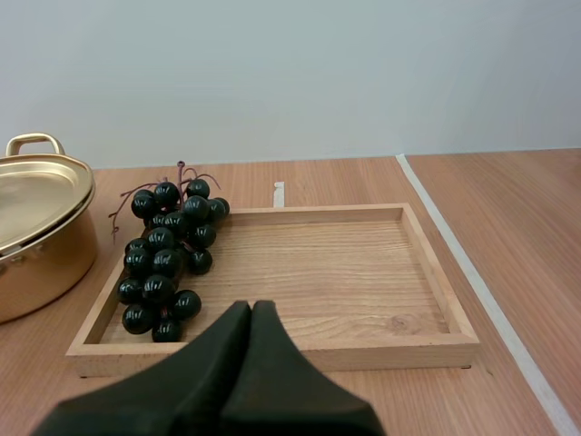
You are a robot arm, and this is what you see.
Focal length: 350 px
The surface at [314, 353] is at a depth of 220 mm.
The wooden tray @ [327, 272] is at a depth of 291 mm.
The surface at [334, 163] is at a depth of 464 mm.
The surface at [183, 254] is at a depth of 276 mm.
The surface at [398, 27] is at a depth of 383 mm.
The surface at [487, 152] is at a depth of 475 mm.
